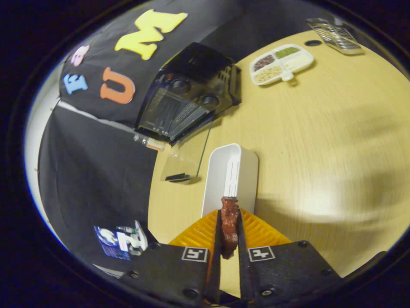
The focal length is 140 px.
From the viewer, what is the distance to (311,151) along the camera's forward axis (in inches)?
5.45

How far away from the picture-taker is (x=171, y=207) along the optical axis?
1.421 ft

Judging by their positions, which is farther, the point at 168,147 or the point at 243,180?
the point at 168,147

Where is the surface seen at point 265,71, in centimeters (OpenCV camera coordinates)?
(13.1, -22.8, 24.6)

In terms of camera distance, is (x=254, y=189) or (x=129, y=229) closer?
(x=254, y=189)

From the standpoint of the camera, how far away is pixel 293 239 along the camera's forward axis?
0.108 m

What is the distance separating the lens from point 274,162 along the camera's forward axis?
0.182 meters

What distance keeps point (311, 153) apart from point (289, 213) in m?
0.094

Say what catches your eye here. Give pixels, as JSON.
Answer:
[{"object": "food", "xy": [229, 231]}]

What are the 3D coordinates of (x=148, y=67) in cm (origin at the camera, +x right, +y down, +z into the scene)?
(-33.4, -52.2, 54.1)

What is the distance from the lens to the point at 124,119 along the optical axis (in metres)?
0.950

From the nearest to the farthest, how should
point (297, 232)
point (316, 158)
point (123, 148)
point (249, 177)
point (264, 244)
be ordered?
point (264, 244) < point (297, 232) < point (316, 158) < point (249, 177) < point (123, 148)

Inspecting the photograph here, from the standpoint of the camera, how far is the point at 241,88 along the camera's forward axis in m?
0.337

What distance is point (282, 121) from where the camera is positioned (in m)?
0.195

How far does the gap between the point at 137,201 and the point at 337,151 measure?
1470 millimetres

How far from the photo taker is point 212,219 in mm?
116

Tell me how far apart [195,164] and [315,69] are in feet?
1.304

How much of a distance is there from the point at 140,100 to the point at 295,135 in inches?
35.70
